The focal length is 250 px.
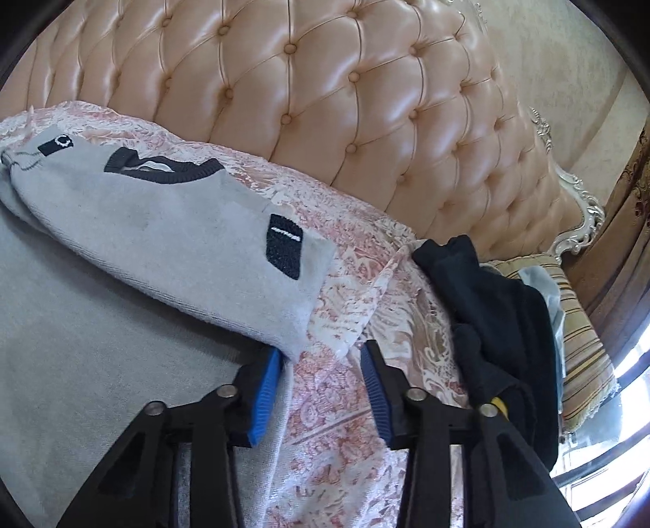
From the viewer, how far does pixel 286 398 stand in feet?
0.341

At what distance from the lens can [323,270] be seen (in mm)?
191

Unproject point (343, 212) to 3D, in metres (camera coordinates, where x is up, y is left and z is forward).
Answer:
(0.091, -0.028, 0.328)

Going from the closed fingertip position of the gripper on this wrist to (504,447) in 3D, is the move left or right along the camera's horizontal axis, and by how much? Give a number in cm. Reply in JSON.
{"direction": "right", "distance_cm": 5.6}

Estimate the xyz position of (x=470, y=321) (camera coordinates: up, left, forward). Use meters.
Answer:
(-0.048, -0.171, 0.250)

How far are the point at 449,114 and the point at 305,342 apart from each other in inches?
21.12

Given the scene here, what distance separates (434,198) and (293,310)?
523mm

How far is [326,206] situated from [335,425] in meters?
0.260

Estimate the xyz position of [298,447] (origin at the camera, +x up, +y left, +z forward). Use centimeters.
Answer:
(-7.5, 1.0, 9.4)

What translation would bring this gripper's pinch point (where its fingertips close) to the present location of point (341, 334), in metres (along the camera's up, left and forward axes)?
(0.001, -0.012, 0.031)

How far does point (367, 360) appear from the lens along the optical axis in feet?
0.354

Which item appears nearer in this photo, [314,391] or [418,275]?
[314,391]

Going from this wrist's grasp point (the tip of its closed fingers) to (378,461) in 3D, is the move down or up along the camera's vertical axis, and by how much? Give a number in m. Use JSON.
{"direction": "down", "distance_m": 0.058}

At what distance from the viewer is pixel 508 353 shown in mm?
212

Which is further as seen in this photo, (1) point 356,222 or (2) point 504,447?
(1) point 356,222

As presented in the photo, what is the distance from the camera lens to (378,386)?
0.087 metres

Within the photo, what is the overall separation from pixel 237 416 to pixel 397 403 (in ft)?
0.174

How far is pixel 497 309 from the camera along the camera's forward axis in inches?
10.00

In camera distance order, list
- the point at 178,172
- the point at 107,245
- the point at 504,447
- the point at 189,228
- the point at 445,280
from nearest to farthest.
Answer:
the point at 504,447 < the point at 107,245 < the point at 189,228 < the point at 178,172 < the point at 445,280

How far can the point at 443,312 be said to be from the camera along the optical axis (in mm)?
279

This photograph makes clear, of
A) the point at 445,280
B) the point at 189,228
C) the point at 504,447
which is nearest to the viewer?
the point at 504,447

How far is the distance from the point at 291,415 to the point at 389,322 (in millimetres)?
124

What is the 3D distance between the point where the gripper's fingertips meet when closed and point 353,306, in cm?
6.7

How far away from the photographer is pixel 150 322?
9.6cm

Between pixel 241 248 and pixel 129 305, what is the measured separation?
0.076 metres

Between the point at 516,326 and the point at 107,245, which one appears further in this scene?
the point at 516,326

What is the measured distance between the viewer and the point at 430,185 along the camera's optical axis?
0.504m
